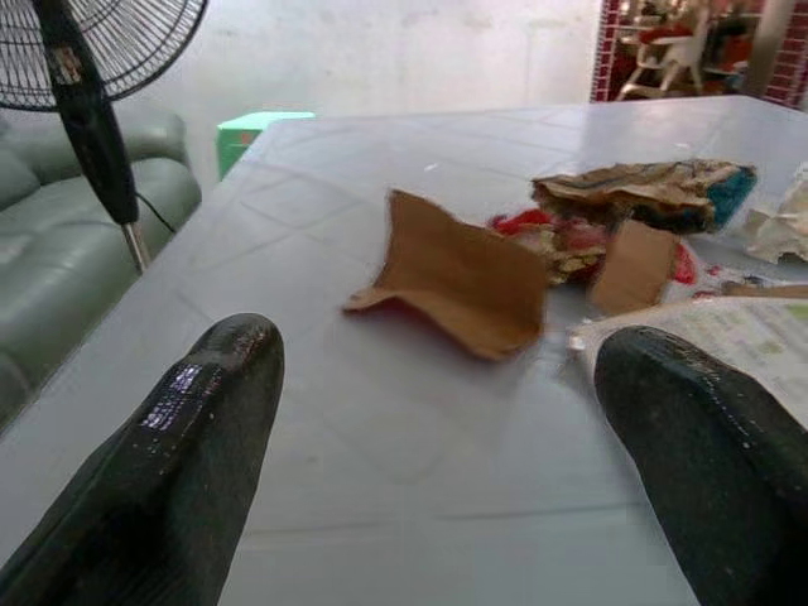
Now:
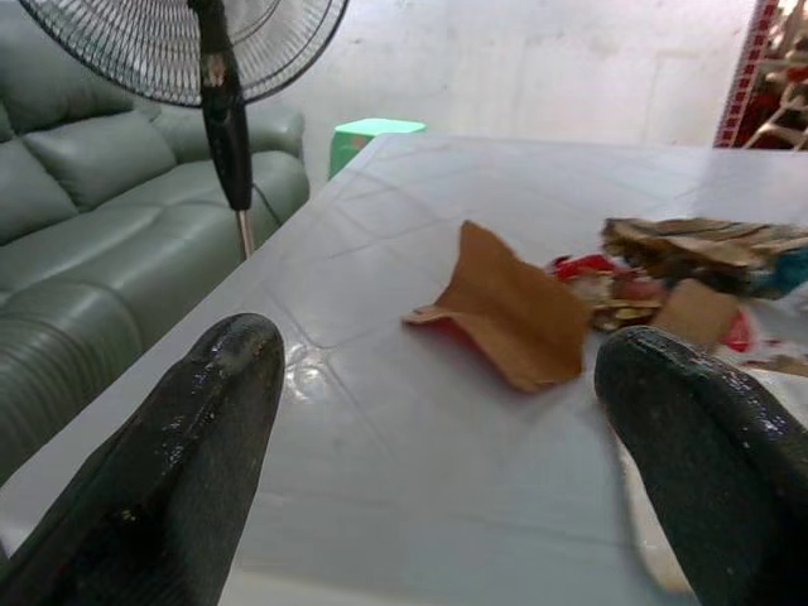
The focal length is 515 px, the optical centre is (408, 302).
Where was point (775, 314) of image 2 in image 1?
[707, 244]
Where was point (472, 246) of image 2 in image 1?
[407, 219]
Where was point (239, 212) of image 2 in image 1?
[125, 226]
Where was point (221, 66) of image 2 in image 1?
[74, 59]
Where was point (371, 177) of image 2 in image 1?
[272, 166]
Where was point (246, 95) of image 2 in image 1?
[110, 90]
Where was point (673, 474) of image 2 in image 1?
on the gripper
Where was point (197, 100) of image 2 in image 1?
[51, 101]
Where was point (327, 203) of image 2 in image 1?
[228, 200]
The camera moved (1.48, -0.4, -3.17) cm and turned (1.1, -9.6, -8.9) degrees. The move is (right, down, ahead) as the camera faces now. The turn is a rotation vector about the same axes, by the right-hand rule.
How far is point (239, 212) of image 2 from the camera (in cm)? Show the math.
Same point in image 1: (125, 226)
Lens distortion: small
Corrected for the turn = (125, 226) rotated by (-1.1, 9.6, 8.9) degrees = (242, 208)
Shift in y = 208 - 212 = -4 px, too small to triangulate
Estimated depth: about 88.8 cm
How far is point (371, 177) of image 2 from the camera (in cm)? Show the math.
Same point in image 1: (272, 166)
Lens distortion: small
Corrected for the turn = (272, 166) rotated by (-1.1, 9.6, 8.9) degrees = (382, 168)
Shift in x = 382 - 371 = 11 px
Pixels from centre = 382 - 408 = -26 px
Depth = (focal length * move right - pixels from centre * move ahead) / shift = (515 * 1.48 - (-26) * (-3.17)) / 11 = (762.2 - 82.42) / 11 = 679.78 / 11 = 61.8 cm
